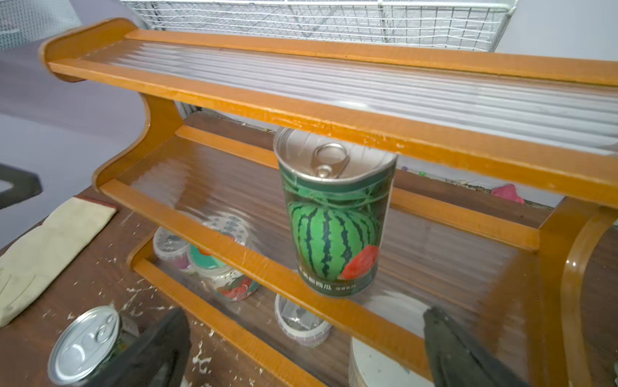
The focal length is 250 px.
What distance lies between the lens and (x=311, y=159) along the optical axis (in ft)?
0.462

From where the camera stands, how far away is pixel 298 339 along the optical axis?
0.271 m

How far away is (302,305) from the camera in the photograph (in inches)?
8.18

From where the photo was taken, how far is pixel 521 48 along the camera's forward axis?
0.332 metres

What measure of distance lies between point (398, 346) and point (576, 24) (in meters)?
0.401

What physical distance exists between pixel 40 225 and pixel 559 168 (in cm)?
76.2

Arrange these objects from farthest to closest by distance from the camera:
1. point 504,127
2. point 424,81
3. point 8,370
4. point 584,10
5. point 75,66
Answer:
point 8,370 → point 584,10 → point 75,66 → point 424,81 → point 504,127

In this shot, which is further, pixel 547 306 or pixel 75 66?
pixel 75 66

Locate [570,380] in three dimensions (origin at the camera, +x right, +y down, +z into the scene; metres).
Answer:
(0.149, 0.099, 0.151)

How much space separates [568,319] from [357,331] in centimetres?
13.5

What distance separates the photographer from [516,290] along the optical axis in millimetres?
202

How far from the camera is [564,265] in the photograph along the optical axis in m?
0.181

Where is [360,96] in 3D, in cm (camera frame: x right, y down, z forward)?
(3.1, -5.5, 14.9)

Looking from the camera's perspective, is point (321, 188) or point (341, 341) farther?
point (341, 341)

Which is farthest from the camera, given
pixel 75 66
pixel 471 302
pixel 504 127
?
pixel 75 66

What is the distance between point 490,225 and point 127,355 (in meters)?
0.272

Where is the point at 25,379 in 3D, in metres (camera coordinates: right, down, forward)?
(-0.377, 0.229, 0.334)

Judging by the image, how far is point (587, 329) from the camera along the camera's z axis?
315mm

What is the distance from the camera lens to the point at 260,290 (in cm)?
37.6

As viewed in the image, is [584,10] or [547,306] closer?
[547,306]

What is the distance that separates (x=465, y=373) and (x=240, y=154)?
32.1 centimetres

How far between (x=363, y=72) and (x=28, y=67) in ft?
2.267

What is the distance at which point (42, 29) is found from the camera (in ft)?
1.249
